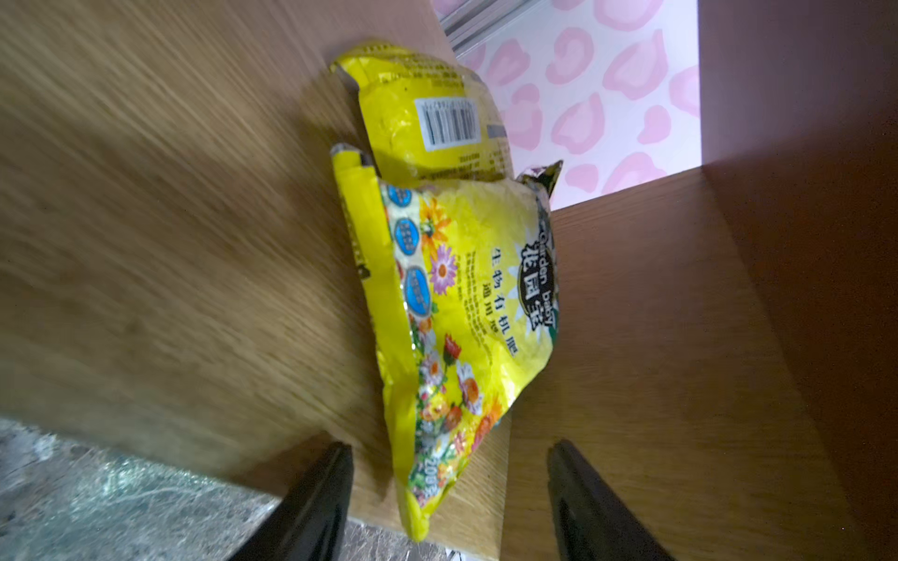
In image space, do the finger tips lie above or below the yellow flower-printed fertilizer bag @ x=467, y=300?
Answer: Below.
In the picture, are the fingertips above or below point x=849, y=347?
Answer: Below.
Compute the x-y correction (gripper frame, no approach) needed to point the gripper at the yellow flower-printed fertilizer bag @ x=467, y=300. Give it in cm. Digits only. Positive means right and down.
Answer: [0.7, -3.1]
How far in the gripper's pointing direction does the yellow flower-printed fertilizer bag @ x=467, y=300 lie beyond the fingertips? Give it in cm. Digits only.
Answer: 3.8
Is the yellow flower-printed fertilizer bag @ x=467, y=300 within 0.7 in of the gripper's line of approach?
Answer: No.
